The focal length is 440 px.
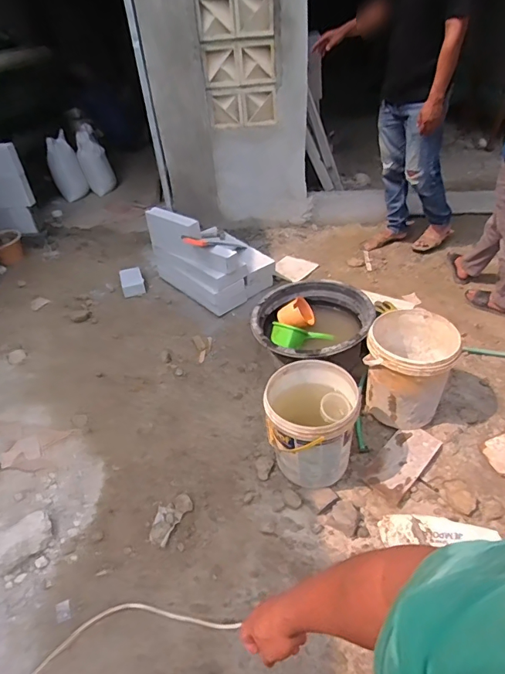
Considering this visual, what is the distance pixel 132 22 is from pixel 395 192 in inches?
62.38

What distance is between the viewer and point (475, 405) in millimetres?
1698

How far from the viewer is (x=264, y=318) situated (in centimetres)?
189.8

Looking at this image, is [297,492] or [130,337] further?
[130,337]

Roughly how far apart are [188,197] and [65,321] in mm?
1036

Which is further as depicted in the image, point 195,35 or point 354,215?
point 354,215

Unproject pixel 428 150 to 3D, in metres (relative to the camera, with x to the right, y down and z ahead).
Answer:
(0.845, -0.893, 2.094)

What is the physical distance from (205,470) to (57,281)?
1530 mm

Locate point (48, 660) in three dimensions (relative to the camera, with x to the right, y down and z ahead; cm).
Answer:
(-57.9, 91.5, 123.9)

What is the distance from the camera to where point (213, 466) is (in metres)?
1.67

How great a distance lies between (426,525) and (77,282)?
7.005ft

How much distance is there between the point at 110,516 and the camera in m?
1.54

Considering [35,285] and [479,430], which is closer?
[479,430]

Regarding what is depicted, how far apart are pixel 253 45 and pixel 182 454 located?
198.8 cm

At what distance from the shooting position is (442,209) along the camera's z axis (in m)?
2.33

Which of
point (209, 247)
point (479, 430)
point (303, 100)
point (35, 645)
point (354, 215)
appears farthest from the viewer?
point (354, 215)

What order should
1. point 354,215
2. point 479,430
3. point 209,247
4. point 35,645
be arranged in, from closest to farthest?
point 35,645, point 479,430, point 209,247, point 354,215

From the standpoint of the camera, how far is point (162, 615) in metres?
1.30

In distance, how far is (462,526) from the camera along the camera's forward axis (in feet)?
4.60

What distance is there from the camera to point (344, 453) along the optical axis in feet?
4.92

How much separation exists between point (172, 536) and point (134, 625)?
267 millimetres

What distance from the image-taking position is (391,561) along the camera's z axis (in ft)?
1.38

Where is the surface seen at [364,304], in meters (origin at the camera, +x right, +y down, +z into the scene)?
(0.479, -0.137, 1.864)
